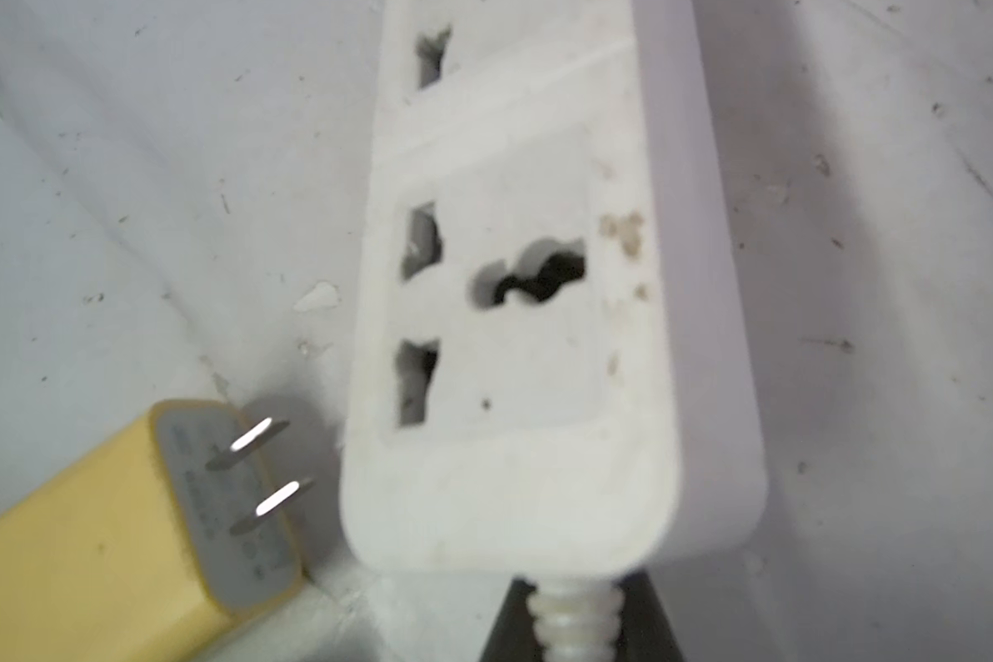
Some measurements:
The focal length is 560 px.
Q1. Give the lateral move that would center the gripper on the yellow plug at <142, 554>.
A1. Left by 0.076 meters

